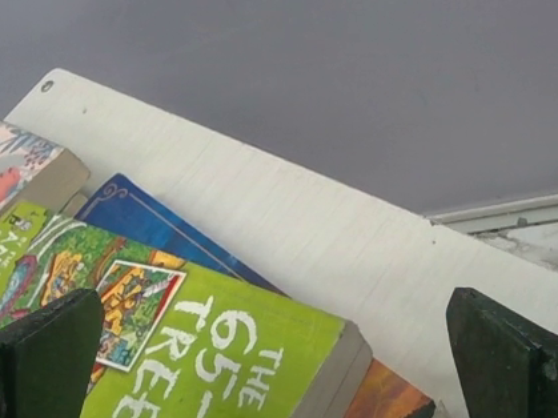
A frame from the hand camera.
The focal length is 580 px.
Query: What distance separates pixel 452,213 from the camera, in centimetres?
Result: About 63.4 cm
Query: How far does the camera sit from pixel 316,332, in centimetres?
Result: About 16.2 cm
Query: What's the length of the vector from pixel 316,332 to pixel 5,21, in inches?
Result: About 18.5 in
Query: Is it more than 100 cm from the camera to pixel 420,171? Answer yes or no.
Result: No
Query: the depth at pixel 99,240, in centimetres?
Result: About 22.8 cm
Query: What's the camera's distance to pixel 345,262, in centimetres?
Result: About 23.0 cm
